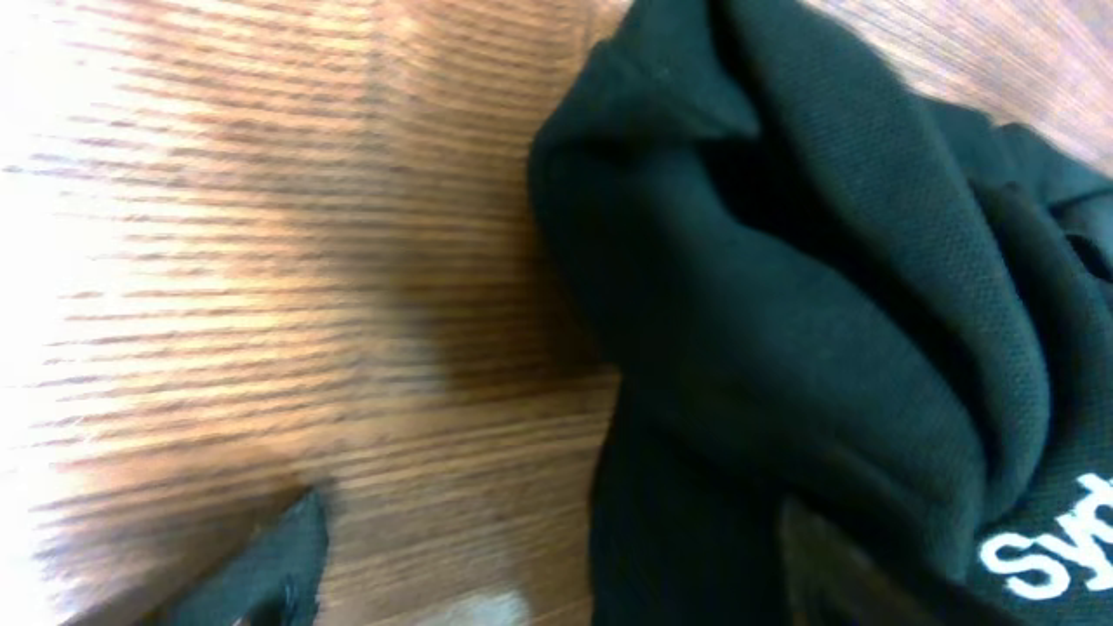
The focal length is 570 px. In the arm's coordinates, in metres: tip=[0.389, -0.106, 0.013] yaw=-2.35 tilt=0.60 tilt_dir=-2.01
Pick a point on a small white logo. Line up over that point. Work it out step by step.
Small white logo: pixel (1084, 527)
Where the gripper would land: (481, 446)
Gap right in the image ≈ 0.062 m
Gap up in the image ≈ 0.006 m (measured parallel to the ground, though from here the point appears below the landing spot)
Image right, in the arm's axes = (cos(yaw), sin(yaw)) = (cos(-2.35), sin(-2.35)) = (-0.703, -0.711)
Image up, in the arm's axes = (-sin(yaw), cos(yaw)) = (0.711, -0.703)
Move = gap right × image right + gap up × image up = 0.062 × (-0.703, -0.711) + 0.006 × (0.711, -0.703) = (-0.039, -0.048) m
New position = tip + move = (0.389, -0.106) + (-0.039, -0.048) = (0.350, -0.154) m
Distance to move = √((-0.039)² + (-0.048)²) = 0.062 m
Lined up already (within 0.02 m)? 0.062 ≥ 0.02, so no
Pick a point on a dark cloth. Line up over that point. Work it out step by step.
Dark cloth: pixel (832, 246)
Where the gripper would land: (481, 446)
Gap right in the image ≈ 0.032 m
Gap up in the image ≈ 0.047 m
Image right, in the arm's axes = (cos(yaw), sin(yaw)) = (cos(-2.35), sin(-2.35)) = (-0.703, -0.711)
Image up, in the arm's axes = (-sin(yaw), cos(yaw)) = (0.711, -0.703)
Move = gap right × image right + gap up × image up = 0.032 × (-0.703, -0.711) + 0.047 × (0.711, -0.703) = (0.011, -0.056) m
New position = tip + move = (0.389, -0.106) + (0.011, -0.056) = (0.400, -0.162) m
Distance to move = √(0.011² + (-0.056)²) = 0.057 m
Lined up already (within 0.02 m)? 0.057 ≥ 0.02, so no
